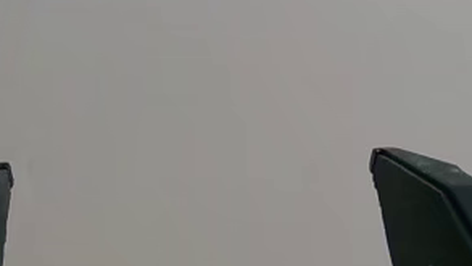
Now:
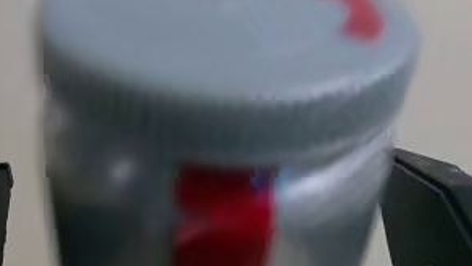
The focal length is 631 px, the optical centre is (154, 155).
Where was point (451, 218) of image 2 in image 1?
on the gripper
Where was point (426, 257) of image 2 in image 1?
on the gripper
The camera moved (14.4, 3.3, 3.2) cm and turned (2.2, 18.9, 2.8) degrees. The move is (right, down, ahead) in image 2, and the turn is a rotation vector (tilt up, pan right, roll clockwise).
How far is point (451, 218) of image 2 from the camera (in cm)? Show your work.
In image 1: it moves with the camera, so can't triangulate
Estimated depth ≈ 9.3 cm
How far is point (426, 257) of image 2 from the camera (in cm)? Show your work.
In image 1: it moves with the camera, so can't triangulate
Estimated depth ≈ 10.1 cm
